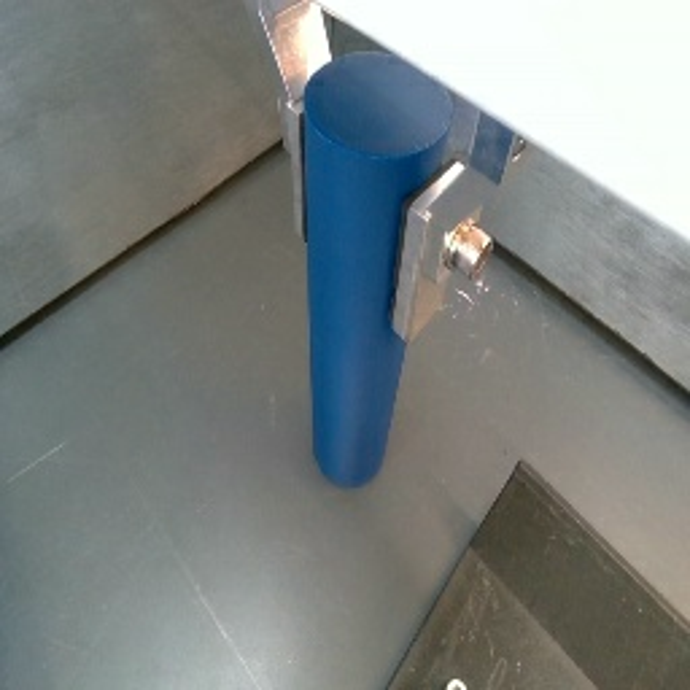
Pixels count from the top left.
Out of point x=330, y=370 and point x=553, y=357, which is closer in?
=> point x=330, y=370
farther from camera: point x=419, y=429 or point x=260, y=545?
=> point x=419, y=429
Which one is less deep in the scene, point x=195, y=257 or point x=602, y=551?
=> point x=602, y=551
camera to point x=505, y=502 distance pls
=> 0.194 meters
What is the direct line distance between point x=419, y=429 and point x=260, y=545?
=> 0.097 meters
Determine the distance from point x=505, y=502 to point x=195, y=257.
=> 0.224 meters
